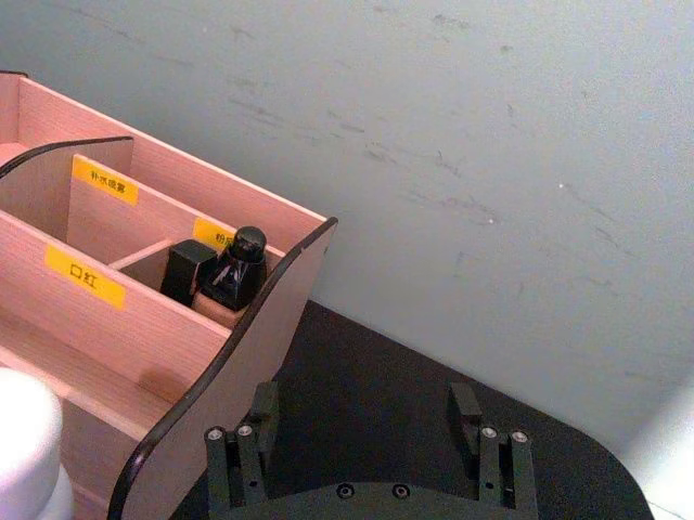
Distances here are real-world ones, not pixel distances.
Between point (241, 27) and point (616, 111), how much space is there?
12.78 inches

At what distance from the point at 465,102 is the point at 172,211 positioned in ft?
0.817

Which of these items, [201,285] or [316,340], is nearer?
[201,285]

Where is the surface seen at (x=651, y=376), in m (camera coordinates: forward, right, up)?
(0.392, 0.285, -0.108)

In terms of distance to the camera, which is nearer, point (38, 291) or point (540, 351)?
point (38, 291)

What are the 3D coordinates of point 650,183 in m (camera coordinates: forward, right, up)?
(0.338, 0.245, 0.061)

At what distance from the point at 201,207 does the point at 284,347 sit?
0.122m

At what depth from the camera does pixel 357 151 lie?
15.59 inches

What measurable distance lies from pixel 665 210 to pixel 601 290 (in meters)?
0.082

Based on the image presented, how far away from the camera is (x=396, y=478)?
0.975ft

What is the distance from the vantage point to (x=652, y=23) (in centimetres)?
30.3

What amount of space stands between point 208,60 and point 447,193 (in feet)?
0.849

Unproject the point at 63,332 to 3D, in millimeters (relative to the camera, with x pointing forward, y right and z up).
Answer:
(236, -157, -40)

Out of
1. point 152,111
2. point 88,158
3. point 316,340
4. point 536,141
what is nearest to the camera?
point 88,158

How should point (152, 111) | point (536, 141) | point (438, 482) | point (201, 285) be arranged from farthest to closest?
point (152, 111)
point (536, 141)
point (438, 482)
point (201, 285)

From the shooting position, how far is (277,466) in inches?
10.68

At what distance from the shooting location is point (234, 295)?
218mm

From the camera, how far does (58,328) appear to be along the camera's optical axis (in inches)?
9.32

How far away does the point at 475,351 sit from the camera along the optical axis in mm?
432

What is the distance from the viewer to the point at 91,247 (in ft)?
0.953

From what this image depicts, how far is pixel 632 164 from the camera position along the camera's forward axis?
0.337m

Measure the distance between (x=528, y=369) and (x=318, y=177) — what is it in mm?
283

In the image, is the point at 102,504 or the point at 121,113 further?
the point at 121,113
